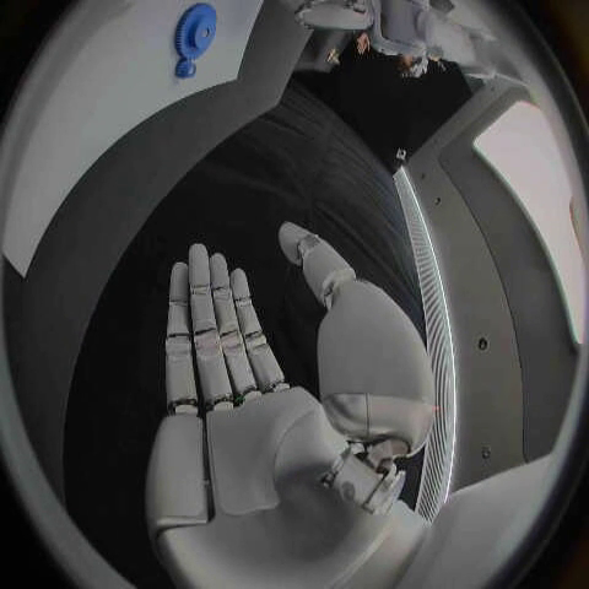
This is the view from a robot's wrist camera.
Q1. What's the straight distance from pixel (368, 118) over to pixel (204, 205) (meters)? Tell me briefly.
A1. Roughly 2.97 m in a straight line.

Q2. camera to pixel (258, 198) longer than camera to pixel (416, 313)? True or false?
A2. false

Q3. I need the actual distance from pixel (416, 313) to pixel (368, 127), not the on-screen one. (Unit: meters) Tell me briefly.
A3. My estimate is 2.52 m.

Q4. Order pixel (204, 205) and pixel (388, 214) by distance to the camera: which is closest? Tell me briefly.
A4. It looks like pixel (204, 205) is nearer.

Q5. Estimate depth: pixel (338, 231). (Unit: meters) Tell me briefly.
A5. It's 1.04 m away.

Q6. I'm checking: pixel (368, 127) further than 0.85 m from the camera? True or false?
A6. true

Q7. Find the distance between pixel (368, 118) and the camera. (Unit: meters) Tell me briefly.
A7. Roughly 1.96 m from the viewpoint.

